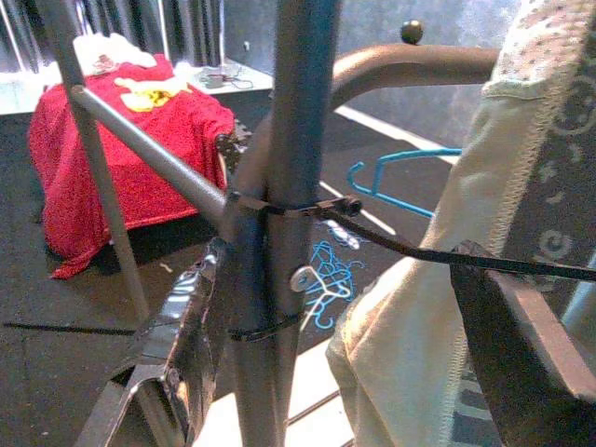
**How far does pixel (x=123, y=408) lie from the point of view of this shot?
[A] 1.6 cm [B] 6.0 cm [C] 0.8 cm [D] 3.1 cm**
[B]

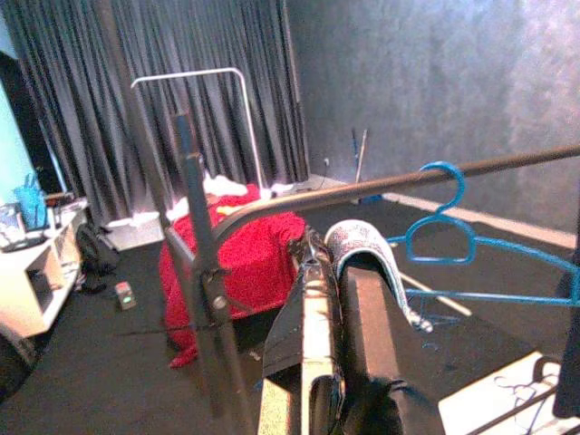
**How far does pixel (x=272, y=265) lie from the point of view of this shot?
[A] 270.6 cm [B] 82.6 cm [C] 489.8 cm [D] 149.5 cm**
[D]

